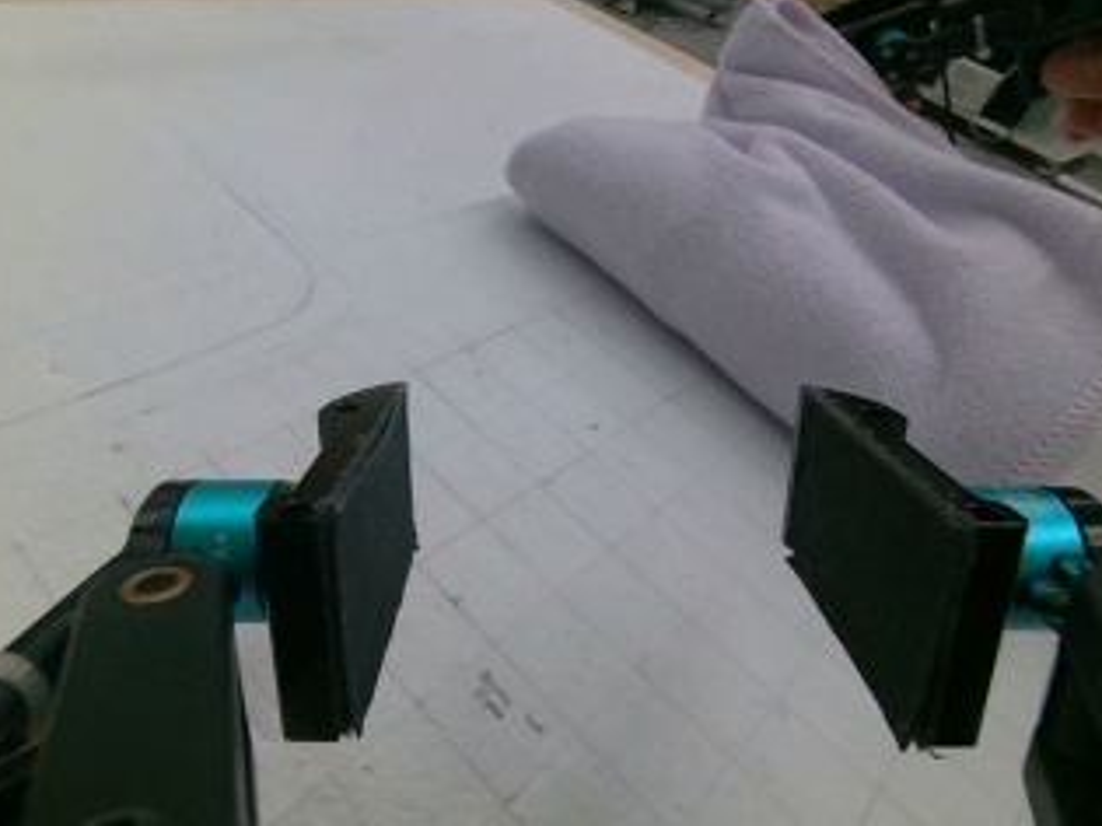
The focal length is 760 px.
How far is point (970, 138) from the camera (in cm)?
284.3
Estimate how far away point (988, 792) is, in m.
0.15
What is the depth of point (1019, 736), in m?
0.17
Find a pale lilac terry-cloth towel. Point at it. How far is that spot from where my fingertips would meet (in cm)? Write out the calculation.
Where the fingertips would meet: at (593, 456), depth ≈ 11.4 cm
Pale lilac terry-cloth towel: at (865, 267), depth ≈ 22.0 cm
Forward = object depth - fingertip depth = 22.0 - 11.4 = 10.6 cm
Right of the fingertips ≈ 8.8 cm
Down from the fingertips ≈ -4.8 cm
Total distance = √(forward² + right² + down²) = √(10.6² + 8.8² + (-4.8)²) = 14.6 cm
